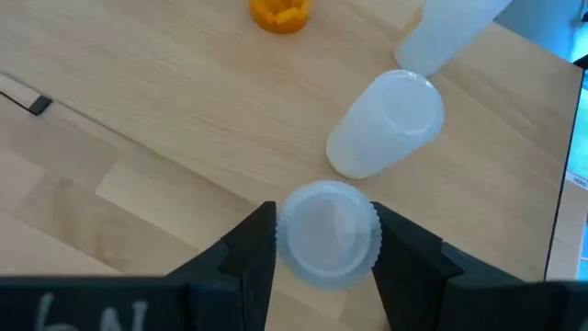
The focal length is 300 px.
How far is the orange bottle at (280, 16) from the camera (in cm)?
18.5
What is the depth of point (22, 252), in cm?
25.9
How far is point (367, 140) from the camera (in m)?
0.123
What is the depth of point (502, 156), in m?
0.183
